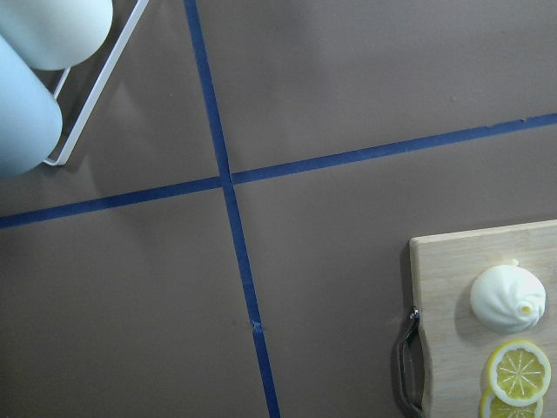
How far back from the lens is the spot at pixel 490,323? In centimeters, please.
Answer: 33.6 centimetres
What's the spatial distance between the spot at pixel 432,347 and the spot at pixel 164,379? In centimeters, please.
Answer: 24.3 centimetres
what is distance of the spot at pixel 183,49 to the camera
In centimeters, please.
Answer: 33.9 centimetres
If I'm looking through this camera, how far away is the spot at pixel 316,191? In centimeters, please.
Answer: 35.7 centimetres
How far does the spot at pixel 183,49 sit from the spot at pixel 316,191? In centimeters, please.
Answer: 16.4 centimetres
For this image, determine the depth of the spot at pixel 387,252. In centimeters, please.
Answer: 36.6 centimetres
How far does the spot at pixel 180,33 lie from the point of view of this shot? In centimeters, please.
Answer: 33.8 centimetres
